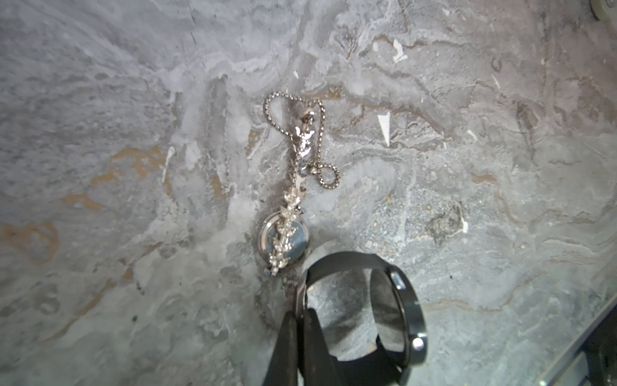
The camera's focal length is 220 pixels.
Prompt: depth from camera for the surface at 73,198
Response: 3.2in

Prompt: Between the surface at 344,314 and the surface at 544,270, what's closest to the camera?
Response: the surface at 344,314

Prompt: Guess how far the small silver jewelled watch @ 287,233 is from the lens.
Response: 4.0in

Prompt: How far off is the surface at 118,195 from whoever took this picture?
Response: 3.3in

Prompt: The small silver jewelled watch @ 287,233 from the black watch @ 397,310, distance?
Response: 2.3in

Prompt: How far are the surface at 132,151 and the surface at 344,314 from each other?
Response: 4.9in

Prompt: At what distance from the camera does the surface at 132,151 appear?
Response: 3.4in

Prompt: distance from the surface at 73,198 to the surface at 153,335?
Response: 2.3in

